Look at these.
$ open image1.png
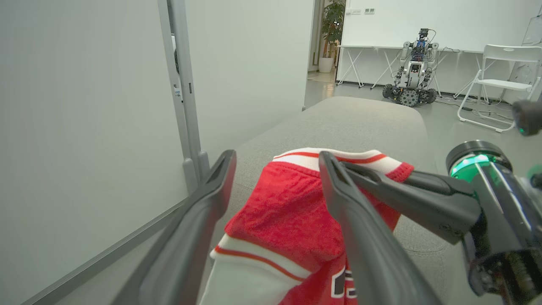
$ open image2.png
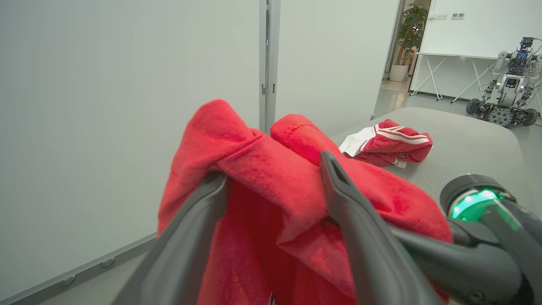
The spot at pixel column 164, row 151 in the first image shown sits 661 mm from the camera.
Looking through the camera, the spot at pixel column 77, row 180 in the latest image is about 455 mm away.
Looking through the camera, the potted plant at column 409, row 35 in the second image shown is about 3929 mm away.
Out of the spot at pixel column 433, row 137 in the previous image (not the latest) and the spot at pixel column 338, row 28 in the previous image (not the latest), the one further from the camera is the spot at pixel column 338, row 28 in the previous image (not the latest).
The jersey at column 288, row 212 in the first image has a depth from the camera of 118 mm.
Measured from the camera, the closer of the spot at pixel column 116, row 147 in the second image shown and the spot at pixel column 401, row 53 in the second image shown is the spot at pixel column 116, row 147 in the second image shown.
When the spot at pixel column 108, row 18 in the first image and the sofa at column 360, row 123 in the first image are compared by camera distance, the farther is the sofa at column 360, row 123 in the first image.
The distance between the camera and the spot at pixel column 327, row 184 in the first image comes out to 91 mm.
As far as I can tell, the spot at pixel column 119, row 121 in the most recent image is 479 mm from the camera.
